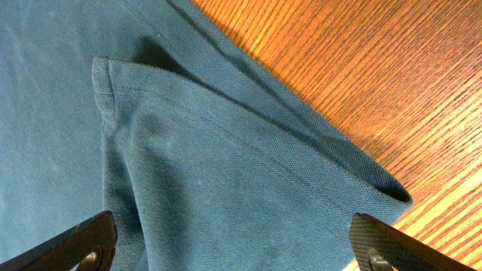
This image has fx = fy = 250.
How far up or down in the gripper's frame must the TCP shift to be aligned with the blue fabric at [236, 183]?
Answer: down 2.1 centimeters
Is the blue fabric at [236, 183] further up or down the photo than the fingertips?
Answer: up
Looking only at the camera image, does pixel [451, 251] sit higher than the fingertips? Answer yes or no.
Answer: no
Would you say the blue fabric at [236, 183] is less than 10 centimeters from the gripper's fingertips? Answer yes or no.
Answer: yes
